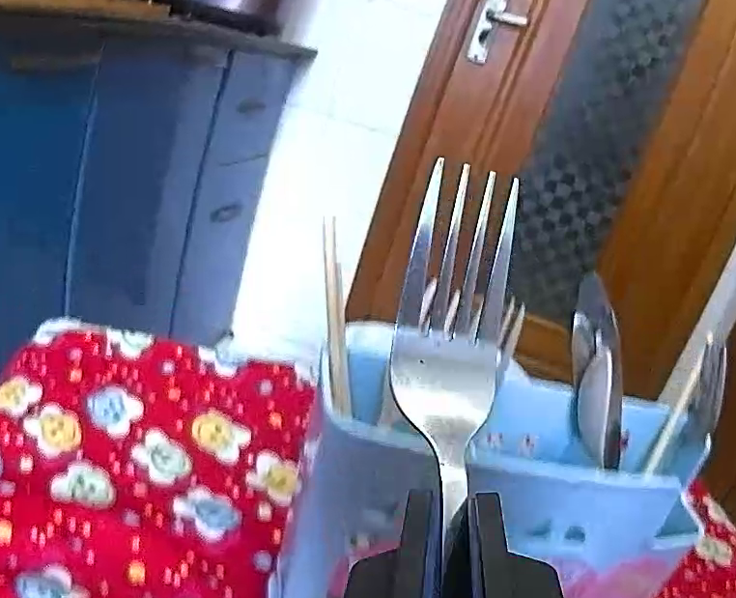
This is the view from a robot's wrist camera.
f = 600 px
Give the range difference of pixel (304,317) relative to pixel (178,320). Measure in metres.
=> 0.379
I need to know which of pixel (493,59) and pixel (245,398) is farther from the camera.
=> pixel (493,59)
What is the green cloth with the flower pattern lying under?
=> The flower-patterned cloth is red, not green, and it lies under the light blue utensil holder.
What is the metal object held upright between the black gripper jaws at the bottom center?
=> A fork
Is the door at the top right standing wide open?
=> No, the door appears to be shut.
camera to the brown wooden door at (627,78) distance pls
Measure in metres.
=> 1.238
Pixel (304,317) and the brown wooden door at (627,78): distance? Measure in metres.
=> 1.015
